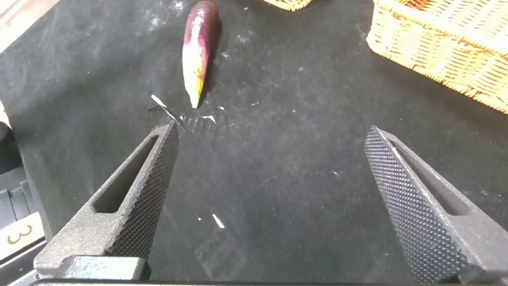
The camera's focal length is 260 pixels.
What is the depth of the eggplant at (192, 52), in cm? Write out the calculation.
Actual span ≈ 4.3 cm
Edge pixels: (181, 51), (212, 56)
Span in the image = sqrt((212 - 181)^2 + (56 - 51)^2) = 31 px
Distance = focal length * actual span / span in the image = 260 * 4.3 / 31 = 36.1 cm
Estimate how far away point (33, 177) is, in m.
0.405
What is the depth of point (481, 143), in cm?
23.4
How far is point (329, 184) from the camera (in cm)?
26.3
